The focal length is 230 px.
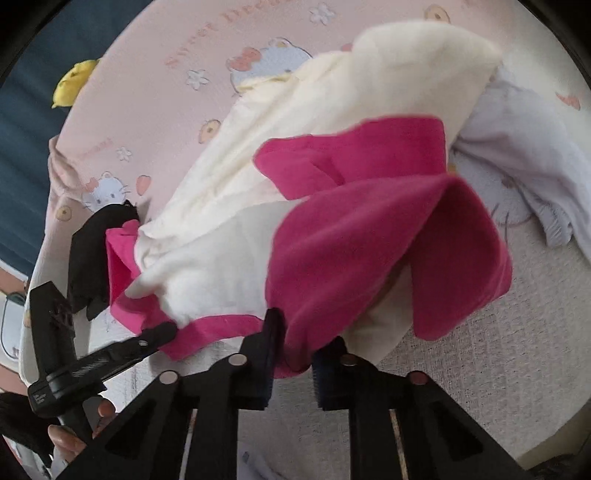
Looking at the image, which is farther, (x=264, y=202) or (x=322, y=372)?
(x=264, y=202)

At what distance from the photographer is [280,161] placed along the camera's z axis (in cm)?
18.7

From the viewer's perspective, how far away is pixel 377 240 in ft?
0.244

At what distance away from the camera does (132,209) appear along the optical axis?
15.25 inches

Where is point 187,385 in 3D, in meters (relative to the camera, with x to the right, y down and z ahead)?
(-0.037, 0.045, 0.062)

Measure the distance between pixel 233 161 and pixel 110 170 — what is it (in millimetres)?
465

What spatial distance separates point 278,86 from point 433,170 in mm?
326

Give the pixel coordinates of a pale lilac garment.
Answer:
(536, 159)

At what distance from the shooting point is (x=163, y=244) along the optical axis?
10.77 inches

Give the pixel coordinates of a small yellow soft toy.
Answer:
(72,83)

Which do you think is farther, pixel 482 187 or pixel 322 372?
pixel 482 187

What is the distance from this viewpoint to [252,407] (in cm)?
6.2

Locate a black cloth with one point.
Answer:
(96, 255)

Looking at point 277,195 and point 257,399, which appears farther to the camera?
point 277,195

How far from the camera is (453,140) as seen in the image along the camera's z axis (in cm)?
12.7

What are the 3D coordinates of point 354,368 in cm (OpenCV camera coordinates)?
(2.1, 4.1, 7.1)

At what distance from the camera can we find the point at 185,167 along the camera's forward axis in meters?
0.409

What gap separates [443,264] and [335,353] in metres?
0.056

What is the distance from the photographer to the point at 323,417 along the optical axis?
118 mm

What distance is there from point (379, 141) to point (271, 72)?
0.348 m
